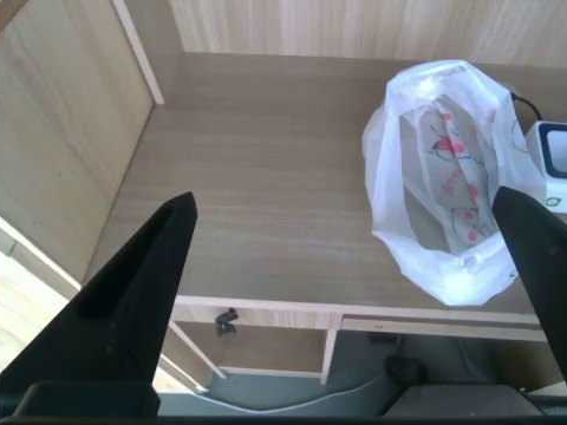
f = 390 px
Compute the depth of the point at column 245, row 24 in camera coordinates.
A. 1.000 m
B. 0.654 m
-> B
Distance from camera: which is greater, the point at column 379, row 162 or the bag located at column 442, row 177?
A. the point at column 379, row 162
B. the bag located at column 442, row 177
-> B
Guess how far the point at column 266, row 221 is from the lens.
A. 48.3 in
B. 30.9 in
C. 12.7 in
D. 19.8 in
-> D
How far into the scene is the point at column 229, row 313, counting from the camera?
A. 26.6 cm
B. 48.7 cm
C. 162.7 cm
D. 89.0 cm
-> B
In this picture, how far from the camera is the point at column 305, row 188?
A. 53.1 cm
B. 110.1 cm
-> A
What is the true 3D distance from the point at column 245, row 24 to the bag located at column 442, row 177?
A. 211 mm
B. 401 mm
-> B
